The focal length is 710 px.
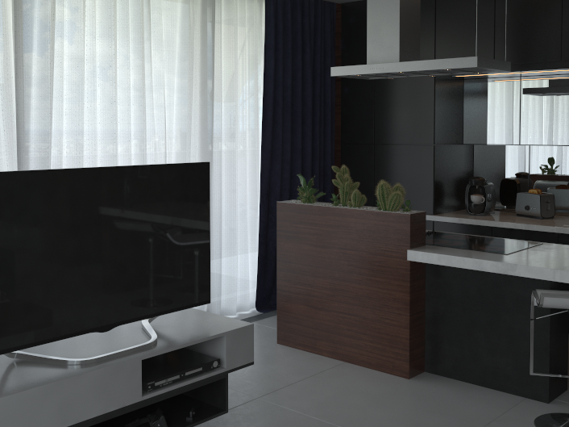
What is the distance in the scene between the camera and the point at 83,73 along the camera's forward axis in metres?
4.37

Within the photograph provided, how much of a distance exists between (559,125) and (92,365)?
4072 millimetres

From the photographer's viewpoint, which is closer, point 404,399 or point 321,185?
point 404,399

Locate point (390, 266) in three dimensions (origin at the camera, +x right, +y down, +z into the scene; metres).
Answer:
(0.62, 0.31, 4.24)

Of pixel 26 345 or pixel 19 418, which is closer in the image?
pixel 19 418

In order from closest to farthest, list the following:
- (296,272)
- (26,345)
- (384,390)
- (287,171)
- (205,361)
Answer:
(26,345)
(205,361)
(384,390)
(296,272)
(287,171)

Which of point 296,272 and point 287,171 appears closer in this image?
point 296,272

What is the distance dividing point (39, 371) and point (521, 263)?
2376 millimetres

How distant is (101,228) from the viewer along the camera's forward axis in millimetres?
3054

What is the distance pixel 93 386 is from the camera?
2.85m

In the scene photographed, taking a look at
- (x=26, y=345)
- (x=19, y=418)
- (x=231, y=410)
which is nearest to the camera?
(x=19, y=418)

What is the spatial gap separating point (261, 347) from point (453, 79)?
2717 millimetres

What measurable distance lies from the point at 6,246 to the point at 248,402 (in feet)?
5.51

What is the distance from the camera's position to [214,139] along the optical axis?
5.32 metres

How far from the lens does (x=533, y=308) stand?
12.2 feet

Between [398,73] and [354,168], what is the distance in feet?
6.22

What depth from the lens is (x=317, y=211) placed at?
4.56 m

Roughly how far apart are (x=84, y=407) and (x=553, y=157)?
169 inches

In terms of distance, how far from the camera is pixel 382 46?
4.50 metres

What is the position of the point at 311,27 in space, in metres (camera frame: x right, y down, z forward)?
(0.23, -1.57, 5.93)

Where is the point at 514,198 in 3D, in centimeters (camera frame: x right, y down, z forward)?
(192, -12, 598)

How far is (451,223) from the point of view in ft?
18.5

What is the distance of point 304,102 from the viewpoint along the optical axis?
597cm
